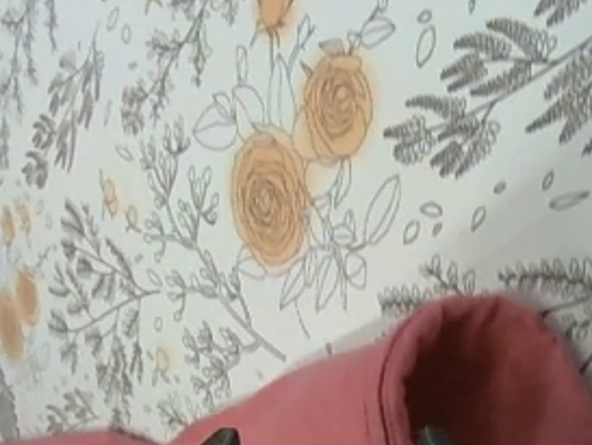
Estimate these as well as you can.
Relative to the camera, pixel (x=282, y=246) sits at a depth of 24.6 cm.
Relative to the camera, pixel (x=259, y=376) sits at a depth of 26.4 cm.
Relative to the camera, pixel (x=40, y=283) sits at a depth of 41.2 cm.
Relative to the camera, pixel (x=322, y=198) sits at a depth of 23.0 cm.
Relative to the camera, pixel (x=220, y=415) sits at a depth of 27.2 cm.
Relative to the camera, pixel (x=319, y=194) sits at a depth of 23.0 cm.
